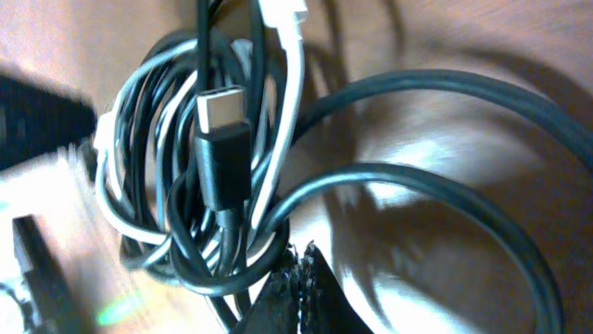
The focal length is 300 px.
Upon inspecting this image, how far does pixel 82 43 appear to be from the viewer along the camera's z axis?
9.32 inches

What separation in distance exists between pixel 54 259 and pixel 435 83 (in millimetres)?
469

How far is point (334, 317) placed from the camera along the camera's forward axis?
6.1cm

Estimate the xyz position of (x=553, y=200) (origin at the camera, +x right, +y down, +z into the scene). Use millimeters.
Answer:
(59, 8, 68)

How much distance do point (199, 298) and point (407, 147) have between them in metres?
0.142

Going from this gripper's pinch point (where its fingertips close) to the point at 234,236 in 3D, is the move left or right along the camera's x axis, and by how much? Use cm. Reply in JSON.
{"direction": "left", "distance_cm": 1.8}

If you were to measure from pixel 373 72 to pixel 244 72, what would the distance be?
0.046 metres

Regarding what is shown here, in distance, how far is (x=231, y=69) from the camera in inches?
4.34

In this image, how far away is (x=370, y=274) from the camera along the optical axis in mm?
99

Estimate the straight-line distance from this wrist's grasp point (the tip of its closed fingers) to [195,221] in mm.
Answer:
42

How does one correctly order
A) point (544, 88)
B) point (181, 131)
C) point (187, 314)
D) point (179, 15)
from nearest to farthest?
point (544, 88), point (181, 131), point (179, 15), point (187, 314)

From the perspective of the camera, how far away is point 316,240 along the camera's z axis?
0.112 metres

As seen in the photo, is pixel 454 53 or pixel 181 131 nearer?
pixel 454 53

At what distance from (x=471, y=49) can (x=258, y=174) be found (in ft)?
0.221

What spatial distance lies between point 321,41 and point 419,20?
32mm

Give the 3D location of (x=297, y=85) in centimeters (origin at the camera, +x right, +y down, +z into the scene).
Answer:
(0.1, -2.2, 8.5)

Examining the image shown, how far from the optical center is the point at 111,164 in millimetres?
135

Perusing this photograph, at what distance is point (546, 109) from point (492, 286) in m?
0.045

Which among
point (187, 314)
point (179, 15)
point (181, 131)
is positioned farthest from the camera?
point (187, 314)

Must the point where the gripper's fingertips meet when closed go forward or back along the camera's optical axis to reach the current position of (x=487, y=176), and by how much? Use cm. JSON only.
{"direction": "back", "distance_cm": 1.9}

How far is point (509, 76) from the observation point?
0.071 meters

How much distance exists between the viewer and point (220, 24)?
13.2 centimetres

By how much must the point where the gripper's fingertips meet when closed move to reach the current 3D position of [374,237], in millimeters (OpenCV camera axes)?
(26, -12, 2)

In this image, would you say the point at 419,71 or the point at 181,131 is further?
the point at 181,131

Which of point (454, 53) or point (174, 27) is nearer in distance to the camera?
point (454, 53)

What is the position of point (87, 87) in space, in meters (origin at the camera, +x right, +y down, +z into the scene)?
(-0.166, -0.063, 0.240)

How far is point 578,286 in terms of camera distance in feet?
0.220
